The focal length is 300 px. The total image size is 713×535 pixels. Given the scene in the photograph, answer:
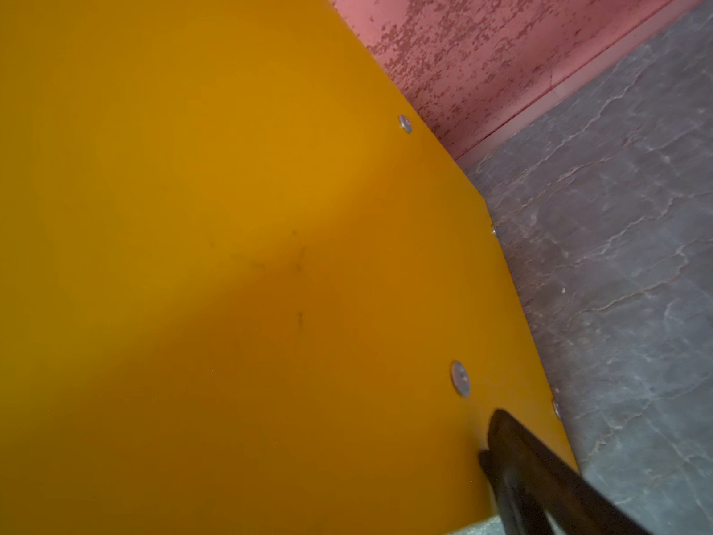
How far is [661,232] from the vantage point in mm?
193

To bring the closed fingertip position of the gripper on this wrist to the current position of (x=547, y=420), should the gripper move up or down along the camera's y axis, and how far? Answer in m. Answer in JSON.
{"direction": "down", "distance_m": 0.028}

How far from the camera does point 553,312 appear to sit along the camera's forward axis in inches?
8.51

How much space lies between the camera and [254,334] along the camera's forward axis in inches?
2.10

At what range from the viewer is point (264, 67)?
0.282ft

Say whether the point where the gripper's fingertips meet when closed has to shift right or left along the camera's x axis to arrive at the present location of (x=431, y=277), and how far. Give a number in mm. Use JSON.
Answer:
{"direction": "right", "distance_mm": 36}

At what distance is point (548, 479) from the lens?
69mm

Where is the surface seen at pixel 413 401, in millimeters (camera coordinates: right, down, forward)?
(15, 34, 83)

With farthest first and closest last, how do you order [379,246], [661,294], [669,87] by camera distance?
[669,87] → [661,294] → [379,246]

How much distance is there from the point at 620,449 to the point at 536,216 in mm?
148

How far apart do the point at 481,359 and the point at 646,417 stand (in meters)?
0.120

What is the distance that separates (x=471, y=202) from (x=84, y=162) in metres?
0.225

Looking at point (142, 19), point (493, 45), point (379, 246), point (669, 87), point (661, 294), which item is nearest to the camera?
point (142, 19)

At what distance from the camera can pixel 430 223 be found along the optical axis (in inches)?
5.60

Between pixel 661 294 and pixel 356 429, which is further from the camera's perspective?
pixel 661 294

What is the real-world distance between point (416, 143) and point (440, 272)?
0.265 ft

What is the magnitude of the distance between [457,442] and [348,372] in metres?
0.047

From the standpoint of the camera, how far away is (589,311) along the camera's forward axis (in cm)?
20.3

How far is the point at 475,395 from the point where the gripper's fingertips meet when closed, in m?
0.052

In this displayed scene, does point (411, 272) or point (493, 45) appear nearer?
point (411, 272)

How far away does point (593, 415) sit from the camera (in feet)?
0.612

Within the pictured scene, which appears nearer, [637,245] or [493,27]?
[637,245]

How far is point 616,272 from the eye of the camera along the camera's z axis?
0.660ft

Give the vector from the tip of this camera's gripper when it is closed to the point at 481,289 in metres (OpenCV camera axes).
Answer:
(0.073, -0.037, 0.070)

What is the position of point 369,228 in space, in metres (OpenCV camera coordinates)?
(0.004, -0.012, 0.098)

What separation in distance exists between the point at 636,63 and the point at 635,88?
23 mm

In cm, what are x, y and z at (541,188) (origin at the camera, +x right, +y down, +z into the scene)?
(14.7, -6.0, 25.0)
